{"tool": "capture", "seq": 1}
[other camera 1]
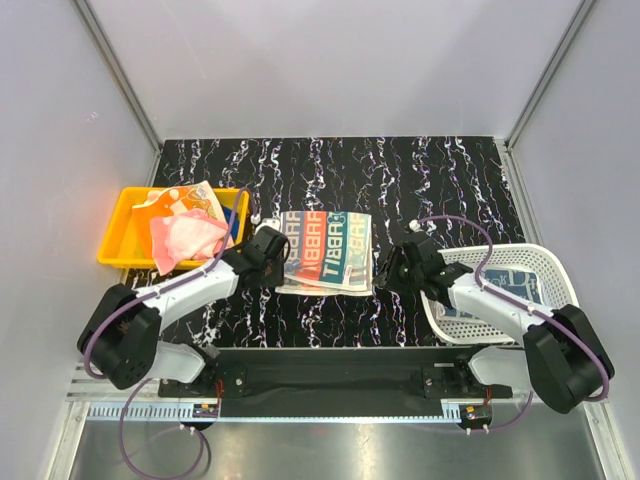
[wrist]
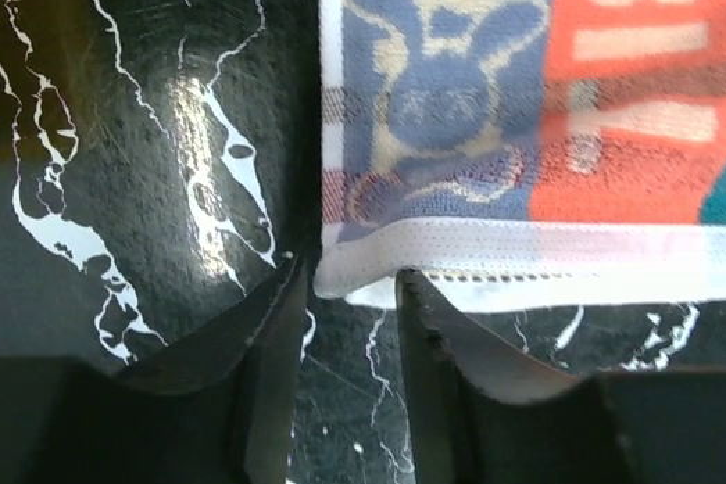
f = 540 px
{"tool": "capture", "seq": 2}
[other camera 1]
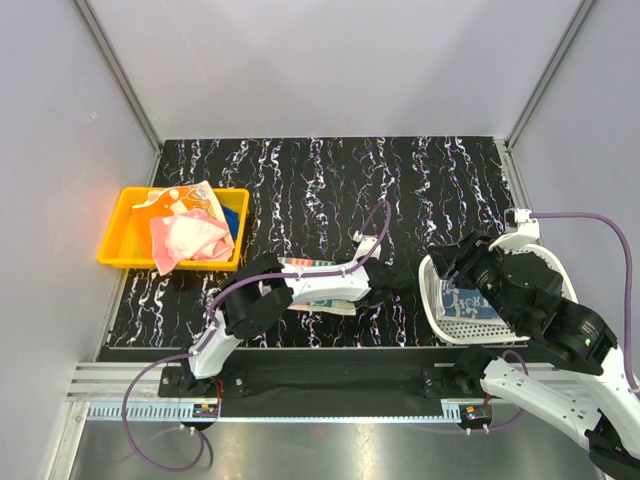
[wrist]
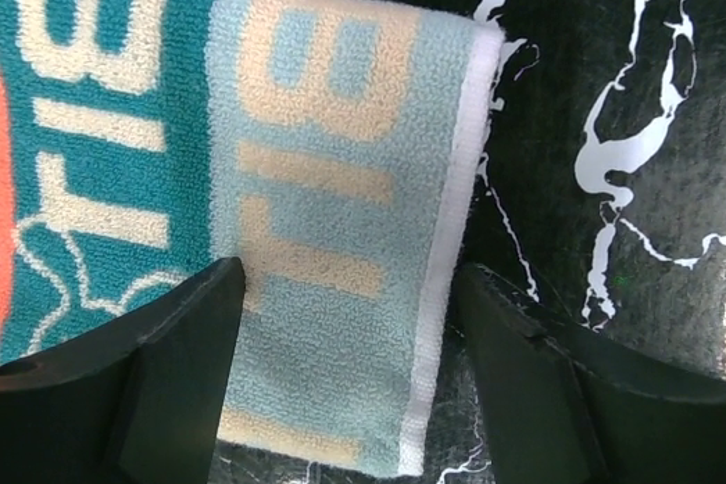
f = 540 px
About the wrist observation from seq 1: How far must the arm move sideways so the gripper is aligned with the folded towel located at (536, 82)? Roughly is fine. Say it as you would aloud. right by six centimetres
